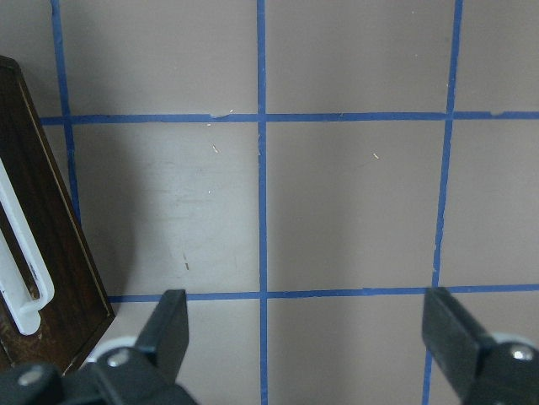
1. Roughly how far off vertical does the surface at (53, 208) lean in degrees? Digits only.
2
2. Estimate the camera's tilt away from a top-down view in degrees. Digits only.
12
